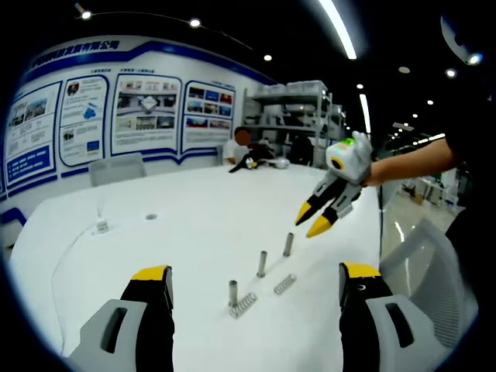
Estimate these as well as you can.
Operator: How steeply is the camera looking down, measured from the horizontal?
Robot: ~17°
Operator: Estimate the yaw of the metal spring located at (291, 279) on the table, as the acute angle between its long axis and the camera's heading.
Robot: ~46°
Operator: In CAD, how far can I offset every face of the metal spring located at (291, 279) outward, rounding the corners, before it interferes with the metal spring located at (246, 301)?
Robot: ~4 cm
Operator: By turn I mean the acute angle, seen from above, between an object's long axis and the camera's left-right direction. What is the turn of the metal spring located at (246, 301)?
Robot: ~53°
